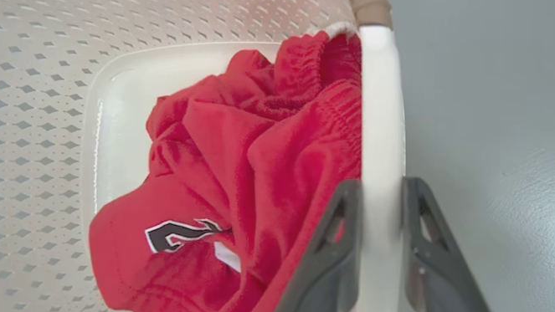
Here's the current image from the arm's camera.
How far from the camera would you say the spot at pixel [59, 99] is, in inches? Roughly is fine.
12 inches

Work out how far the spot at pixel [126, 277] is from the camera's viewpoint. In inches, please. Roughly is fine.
8 inches

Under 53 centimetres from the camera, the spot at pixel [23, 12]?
yes

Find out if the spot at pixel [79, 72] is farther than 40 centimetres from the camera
no

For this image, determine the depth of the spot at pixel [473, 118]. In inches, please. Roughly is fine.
8 inches

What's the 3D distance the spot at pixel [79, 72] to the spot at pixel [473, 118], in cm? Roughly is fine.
26 centimetres

